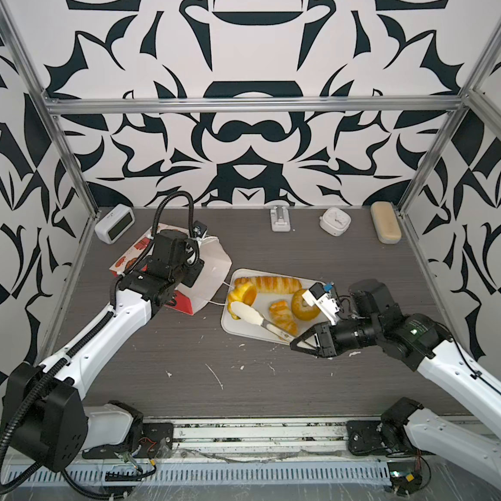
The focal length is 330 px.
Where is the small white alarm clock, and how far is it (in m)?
(334, 221), 1.150 m
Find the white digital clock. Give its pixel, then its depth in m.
(113, 227), 1.089 m
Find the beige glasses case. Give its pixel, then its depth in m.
(387, 228), 1.125 m
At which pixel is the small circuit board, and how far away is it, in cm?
(405, 475), 71.4 cm
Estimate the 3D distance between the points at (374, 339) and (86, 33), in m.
0.968
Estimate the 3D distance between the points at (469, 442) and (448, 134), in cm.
86.1
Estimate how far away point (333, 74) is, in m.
0.903
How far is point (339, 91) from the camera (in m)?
0.936
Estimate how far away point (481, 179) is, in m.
0.893
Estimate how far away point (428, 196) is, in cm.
113.9
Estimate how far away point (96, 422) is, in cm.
53.5
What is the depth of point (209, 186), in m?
1.203
